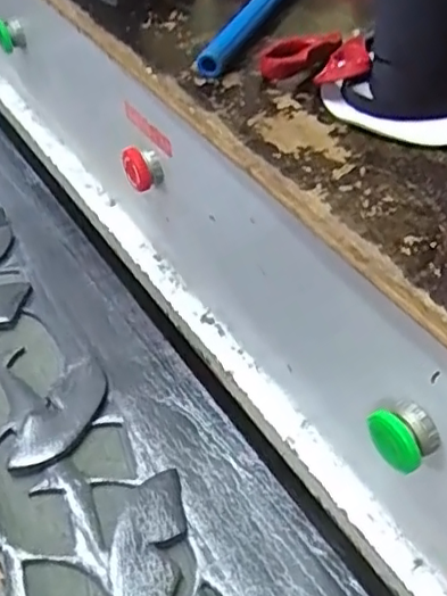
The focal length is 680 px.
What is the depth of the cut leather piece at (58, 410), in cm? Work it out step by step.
Edge pixels: (99, 365), (9, 469)
Real size ≈ 13.4 cm
Apparent size = √((99 - 9)² + (469 - 365)²) = 138 px
Distance from the camera = focal length · real size / apparent size = 680 · 13.4 / 138 = 66.0 cm
